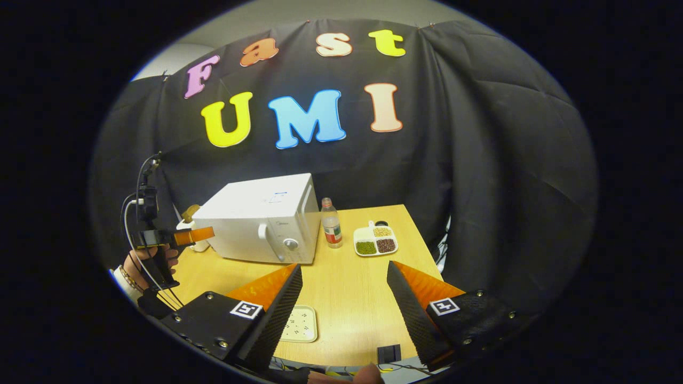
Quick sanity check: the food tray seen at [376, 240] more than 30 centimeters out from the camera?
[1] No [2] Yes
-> [2] Yes
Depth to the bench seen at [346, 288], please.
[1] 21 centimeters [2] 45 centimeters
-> [2] 45 centimeters
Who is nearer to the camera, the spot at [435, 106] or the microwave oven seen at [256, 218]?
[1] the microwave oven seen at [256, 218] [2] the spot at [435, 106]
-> [1] the microwave oven seen at [256, 218]
